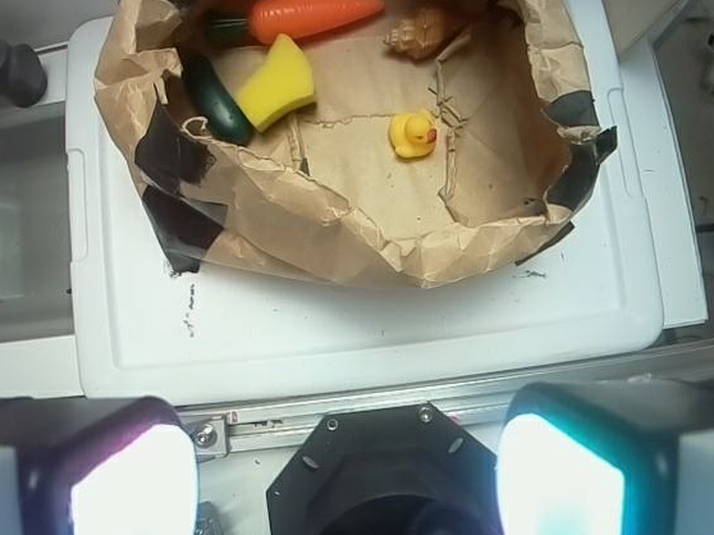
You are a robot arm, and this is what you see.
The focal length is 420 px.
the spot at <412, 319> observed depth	29.4 centimeters.
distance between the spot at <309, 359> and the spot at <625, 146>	27.8 centimeters.
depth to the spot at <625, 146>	31.0 centimeters.
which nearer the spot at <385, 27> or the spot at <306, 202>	The spot at <306, 202>.
